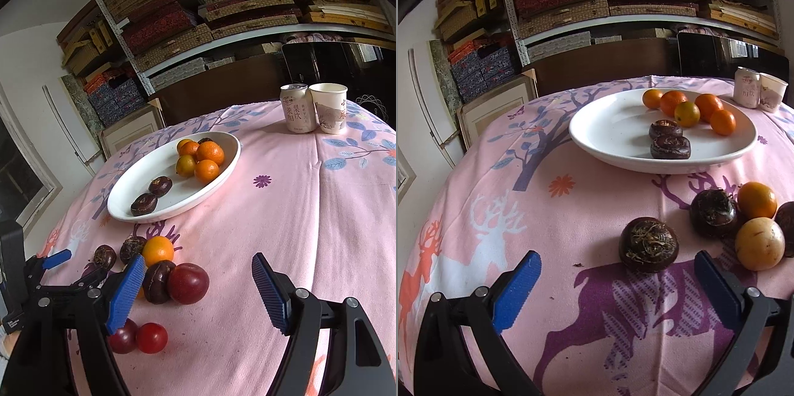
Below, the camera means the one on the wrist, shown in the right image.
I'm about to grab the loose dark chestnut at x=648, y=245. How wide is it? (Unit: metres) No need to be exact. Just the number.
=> 0.04
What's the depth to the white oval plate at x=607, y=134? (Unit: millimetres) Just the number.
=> 251
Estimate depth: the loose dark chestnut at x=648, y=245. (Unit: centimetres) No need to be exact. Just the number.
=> 12
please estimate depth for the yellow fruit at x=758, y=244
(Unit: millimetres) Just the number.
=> 97
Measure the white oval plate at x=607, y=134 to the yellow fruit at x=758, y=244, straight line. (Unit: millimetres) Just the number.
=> 225
